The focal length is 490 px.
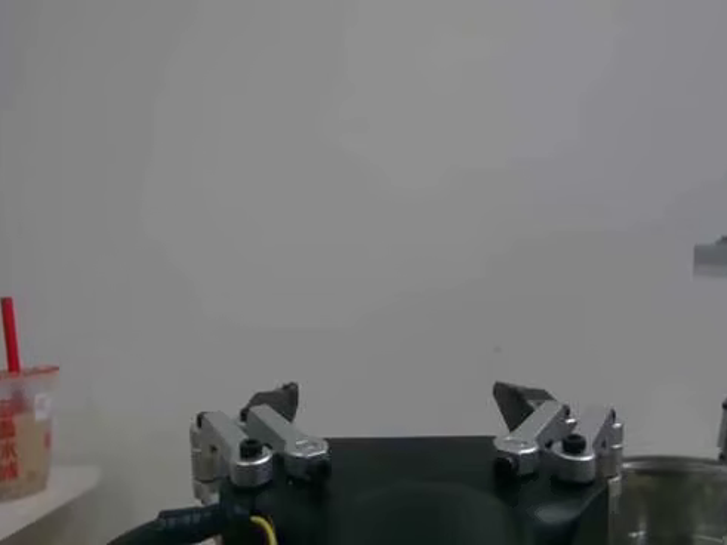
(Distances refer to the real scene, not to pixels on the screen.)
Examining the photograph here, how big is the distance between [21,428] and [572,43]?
815 mm

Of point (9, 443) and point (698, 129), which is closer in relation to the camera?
point (9, 443)

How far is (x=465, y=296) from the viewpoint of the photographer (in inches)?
25.17

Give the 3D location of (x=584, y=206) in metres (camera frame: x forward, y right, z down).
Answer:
(0.631, 0.289, -0.086)

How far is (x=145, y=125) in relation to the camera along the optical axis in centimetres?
67.9

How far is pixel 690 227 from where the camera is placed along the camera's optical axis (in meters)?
0.620

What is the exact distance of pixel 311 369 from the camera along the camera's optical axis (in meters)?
0.652

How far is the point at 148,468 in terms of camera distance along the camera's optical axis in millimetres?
665

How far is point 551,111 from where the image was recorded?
0.637 metres

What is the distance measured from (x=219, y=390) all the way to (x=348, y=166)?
0.348 metres

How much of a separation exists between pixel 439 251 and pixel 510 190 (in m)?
0.123

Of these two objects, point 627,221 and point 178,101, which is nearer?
point 627,221

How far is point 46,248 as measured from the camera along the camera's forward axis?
0.687m

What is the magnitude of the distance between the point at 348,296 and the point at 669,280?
1.377 ft

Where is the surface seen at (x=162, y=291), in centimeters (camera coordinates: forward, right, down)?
(67.2, -27.7, 2.6)

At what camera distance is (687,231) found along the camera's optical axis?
62.1 centimetres

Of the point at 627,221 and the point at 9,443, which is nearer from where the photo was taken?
the point at 9,443

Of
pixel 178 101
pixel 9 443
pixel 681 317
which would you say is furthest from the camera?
pixel 178 101

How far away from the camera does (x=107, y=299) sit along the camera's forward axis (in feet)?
2.223

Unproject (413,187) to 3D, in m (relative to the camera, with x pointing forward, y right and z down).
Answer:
(0.648, 0.067, -0.113)

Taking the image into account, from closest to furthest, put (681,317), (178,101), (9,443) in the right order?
(9,443)
(681,317)
(178,101)

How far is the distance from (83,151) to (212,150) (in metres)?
0.186

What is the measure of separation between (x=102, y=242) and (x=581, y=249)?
25.58 inches
